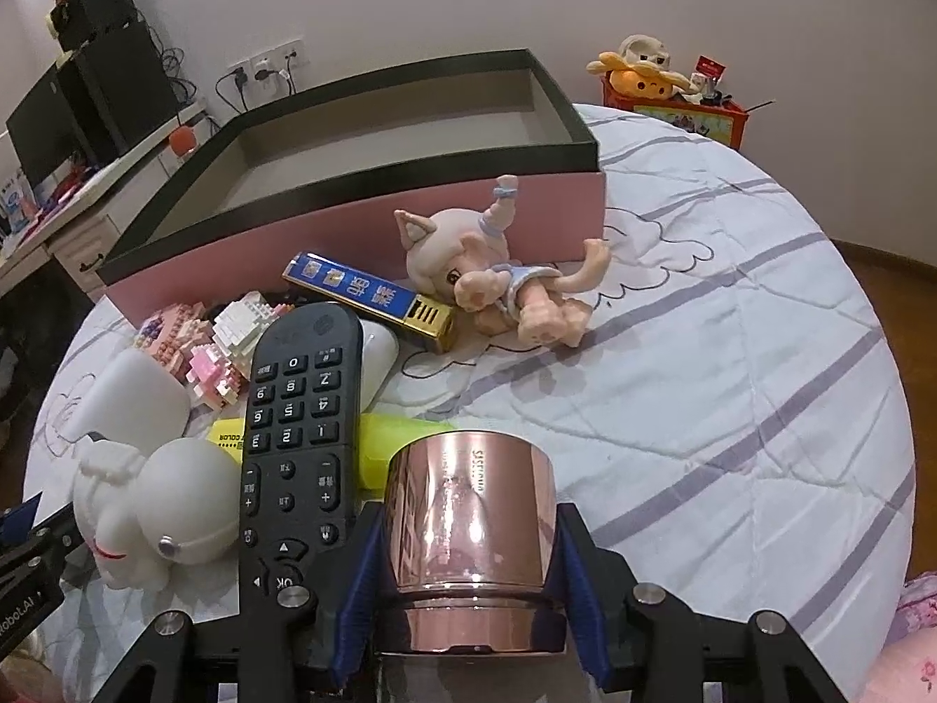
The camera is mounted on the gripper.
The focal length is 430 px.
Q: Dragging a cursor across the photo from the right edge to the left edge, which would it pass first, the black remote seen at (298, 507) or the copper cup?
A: The copper cup
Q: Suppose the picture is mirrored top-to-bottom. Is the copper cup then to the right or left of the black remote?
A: Right
